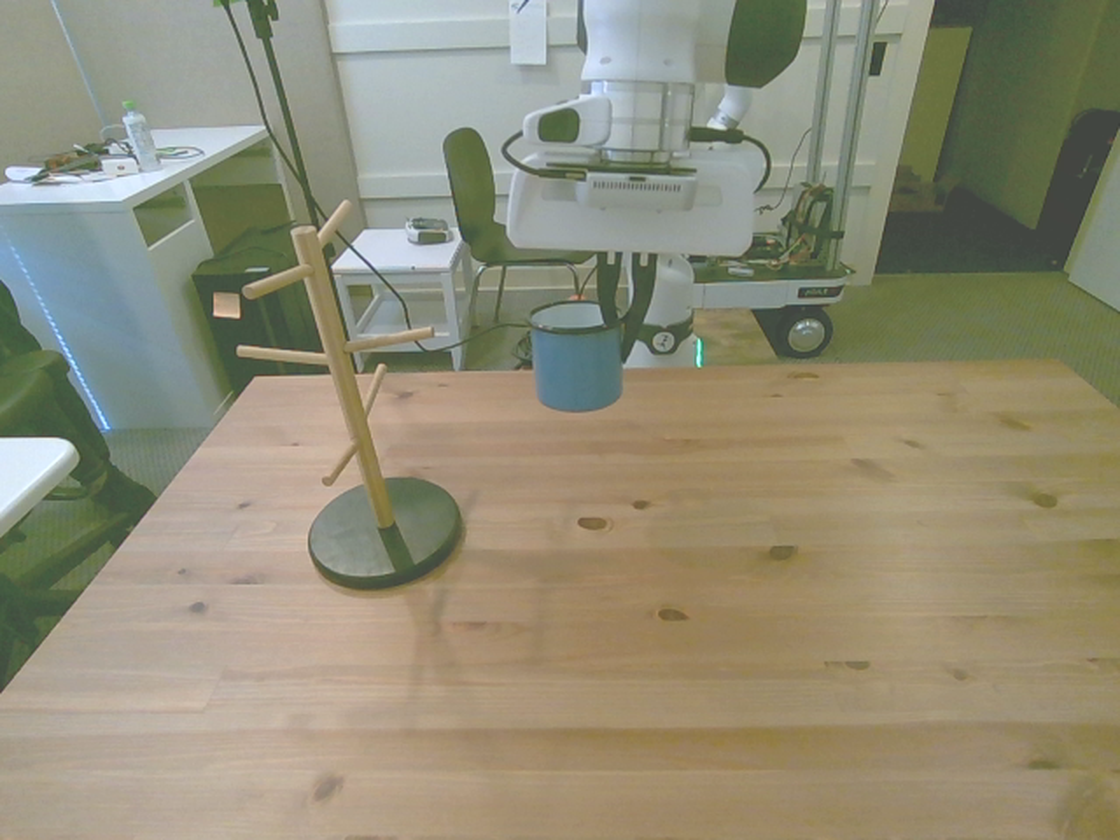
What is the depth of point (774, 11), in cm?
51.7
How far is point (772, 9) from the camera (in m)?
0.52
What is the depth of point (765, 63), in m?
0.54
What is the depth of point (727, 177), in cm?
53.1
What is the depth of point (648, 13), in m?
0.46
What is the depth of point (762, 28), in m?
0.52
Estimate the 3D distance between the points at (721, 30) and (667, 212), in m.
0.15
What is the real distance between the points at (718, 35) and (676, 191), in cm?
12.6
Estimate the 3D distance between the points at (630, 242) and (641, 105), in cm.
10.6
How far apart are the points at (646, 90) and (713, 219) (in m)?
0.12
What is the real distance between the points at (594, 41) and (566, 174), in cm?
9.4
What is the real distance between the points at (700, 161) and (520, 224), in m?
0.15
